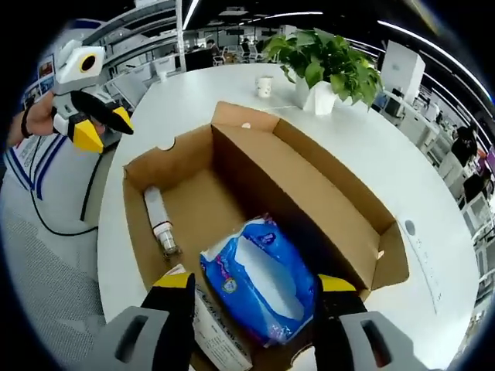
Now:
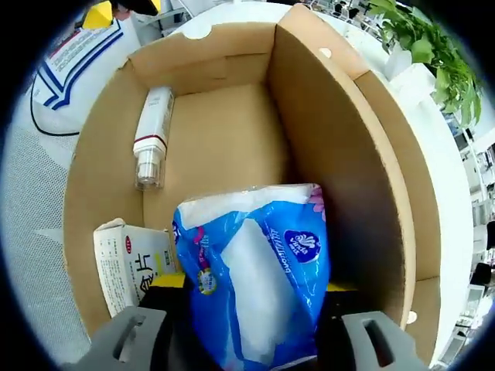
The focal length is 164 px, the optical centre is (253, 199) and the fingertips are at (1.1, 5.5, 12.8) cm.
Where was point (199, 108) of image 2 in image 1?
[182, 196]
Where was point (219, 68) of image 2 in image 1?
[184, 163]
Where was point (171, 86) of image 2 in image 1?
[157, 185]
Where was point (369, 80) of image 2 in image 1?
[282, 127]
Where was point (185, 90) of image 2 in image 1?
[165, 184]
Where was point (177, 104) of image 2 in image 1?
[165, 196]
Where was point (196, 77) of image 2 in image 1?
[171, 174]
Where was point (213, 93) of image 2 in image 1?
[186, 182]
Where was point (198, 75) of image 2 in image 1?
[173, 172]
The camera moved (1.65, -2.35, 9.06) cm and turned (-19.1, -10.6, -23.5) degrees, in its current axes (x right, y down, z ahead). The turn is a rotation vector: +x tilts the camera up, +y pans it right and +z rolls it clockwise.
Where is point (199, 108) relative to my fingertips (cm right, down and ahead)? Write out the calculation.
Match in image 1: (182, 196)
Lens distortion: too large to triangulate
Depth by eye ≈ 14.9 cm
Right of the camera ≈ -5.9 cm
Down from the camera ≈ -9.7 cm
From the fingertips = (right, down, depth) − fingertips = (-5.9, -9.7, 14.9) − (1.1, 5.5, 12.8) = (-7.0, -15.2, 2.1) cm
Between the fingers? no
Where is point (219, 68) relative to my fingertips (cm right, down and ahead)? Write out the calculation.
Match in image 1: (184, 163)
Lens distortion: too large to triangulate
Depth by eye ≈ 13.4 cm
Right of the camera ≈ -3.8 cm
Down from the camera ≈ -14.4 cm
From the fingertips = (right, down, depth) − fingertips = (-3.8, -14.4, 13.4) − (1.1, 5.5, 12.8) = (-4.9, -19.9, 0.6) cm
Between the fingers? no
